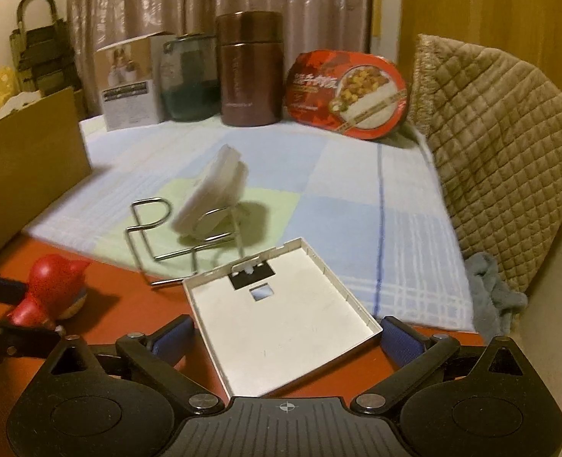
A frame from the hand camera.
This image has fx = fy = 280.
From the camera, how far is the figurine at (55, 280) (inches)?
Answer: ~5 in
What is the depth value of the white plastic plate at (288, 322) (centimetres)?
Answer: ~14 cm
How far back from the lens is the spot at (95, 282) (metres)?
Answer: ~0.18 m
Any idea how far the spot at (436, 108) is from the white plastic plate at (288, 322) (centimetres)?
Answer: ~44 cm
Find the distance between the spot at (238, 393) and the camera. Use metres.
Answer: ~0.11 m
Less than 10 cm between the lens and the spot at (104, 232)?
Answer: no
